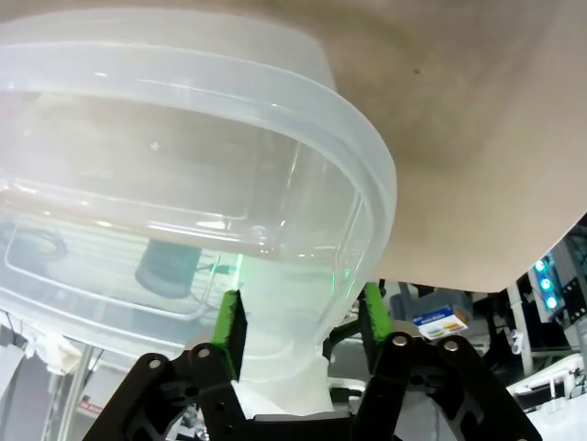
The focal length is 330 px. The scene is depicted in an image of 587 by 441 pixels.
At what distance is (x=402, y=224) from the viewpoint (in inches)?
9.35

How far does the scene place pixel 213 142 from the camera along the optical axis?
0.602 feet

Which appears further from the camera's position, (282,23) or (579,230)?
(579,230)

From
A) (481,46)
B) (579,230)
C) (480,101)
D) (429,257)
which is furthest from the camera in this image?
(579,230)

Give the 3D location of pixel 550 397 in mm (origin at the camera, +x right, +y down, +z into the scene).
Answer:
(973, 655, 885)

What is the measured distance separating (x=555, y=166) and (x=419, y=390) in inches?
7.26

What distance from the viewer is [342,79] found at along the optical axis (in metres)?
0.158

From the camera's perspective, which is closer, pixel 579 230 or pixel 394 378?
pixel 394 378

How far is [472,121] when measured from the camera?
0.542ft

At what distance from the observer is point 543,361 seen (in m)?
1.056

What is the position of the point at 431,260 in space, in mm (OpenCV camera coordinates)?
(114, 29, 268)

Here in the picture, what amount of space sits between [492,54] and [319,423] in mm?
177

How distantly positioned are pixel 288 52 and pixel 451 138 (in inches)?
4.13

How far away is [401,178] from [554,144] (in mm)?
110

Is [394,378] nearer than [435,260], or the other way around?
[394,378]

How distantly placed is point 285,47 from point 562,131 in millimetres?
175

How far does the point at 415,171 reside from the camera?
0.651 feet

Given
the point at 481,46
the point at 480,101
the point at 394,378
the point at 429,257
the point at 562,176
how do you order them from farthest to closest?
the point at 429,257
the point at 562,176
the point at 480,101
the point at 481,46
the point at 394,378

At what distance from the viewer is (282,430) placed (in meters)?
0.078

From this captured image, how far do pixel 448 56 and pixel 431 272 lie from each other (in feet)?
0.641

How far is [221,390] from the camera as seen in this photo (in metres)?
0.090

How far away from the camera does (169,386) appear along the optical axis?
91 millimetres

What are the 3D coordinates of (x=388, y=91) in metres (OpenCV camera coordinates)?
(0.047, -0.071, 0.160)
